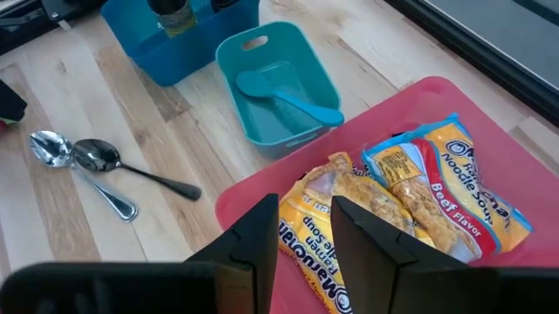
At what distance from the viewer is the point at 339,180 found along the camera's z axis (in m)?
0.268

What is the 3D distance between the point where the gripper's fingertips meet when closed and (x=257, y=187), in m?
0.165

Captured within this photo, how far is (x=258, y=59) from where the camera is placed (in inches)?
14.62

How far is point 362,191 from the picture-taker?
0.256 meters

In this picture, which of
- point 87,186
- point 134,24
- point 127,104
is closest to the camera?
point 87,186

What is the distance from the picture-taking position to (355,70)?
0.373 metres

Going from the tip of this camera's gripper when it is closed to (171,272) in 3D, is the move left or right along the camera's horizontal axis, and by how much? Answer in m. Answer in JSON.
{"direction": "left", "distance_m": 0.024}

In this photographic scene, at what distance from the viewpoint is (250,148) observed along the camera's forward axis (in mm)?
341

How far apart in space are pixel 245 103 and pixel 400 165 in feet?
0.659

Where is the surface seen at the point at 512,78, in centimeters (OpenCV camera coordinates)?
(27.1, -9.4, 32.7)

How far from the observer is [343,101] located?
356mm

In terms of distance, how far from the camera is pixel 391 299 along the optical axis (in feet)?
0.198

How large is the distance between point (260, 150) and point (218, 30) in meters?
0.184

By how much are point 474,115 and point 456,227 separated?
111mm

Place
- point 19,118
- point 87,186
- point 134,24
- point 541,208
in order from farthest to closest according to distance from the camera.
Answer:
point 134,24 → point 87,186 → point 19,118 → point 541,208

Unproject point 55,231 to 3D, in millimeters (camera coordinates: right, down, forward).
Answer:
(-257, 84, 322)

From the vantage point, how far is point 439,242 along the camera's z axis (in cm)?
22.4

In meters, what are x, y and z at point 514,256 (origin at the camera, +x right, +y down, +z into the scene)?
(0.208, 0.087, 0.248)

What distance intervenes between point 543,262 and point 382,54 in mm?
282

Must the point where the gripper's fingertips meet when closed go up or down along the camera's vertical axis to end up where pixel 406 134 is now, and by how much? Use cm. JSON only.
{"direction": "up", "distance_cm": 4.2}

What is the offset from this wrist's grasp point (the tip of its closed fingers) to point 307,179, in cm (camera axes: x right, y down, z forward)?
(1.8, 0.3, 17.6)

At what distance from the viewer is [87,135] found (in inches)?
14.67

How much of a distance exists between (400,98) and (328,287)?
0.190 meters

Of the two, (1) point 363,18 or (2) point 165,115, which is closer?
(2) point 165,115

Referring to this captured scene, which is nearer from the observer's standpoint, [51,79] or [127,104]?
[127,104]

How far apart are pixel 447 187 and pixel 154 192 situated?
30.5 cm
